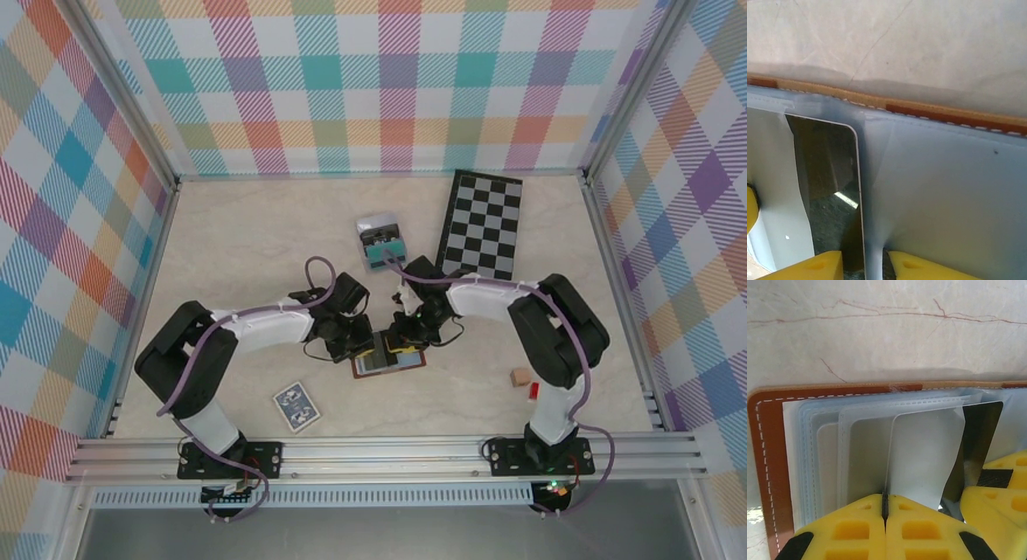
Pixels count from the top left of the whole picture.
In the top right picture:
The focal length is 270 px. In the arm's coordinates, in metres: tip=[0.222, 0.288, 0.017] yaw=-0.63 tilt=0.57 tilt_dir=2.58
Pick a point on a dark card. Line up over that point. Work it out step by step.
Dark card: at (826, 177)
Where the gripper would land: (864, 264)
Error right in the picture ≈ -0.014 m
Error up in the picture ≈ 0.032 m
Picture right, in the arm's axes = (cos(yaw), sin(yaw)) = (cos(-0.63), sin(-0.63)) = (0.808, -0.589)
Picture up, in the arm's axes = (-sin(yaw), cos(yaw)) = (0.589, 0.808)
Move = error right × picture right + error up × picture up = -0.014 × (0.808, -0.589) + 0.032 × (0.589, 0.808) = (0.008, 0.034) m
Target = tip + move = (0.222, 0.288) + (0.008, 0.034) = (0.230, 0.322) m
Distance to move = √(0.008² + 0.034²) = 0.035 m
Already lined up (within 0.02 m)? 0.035 ≥ 0.02, so no
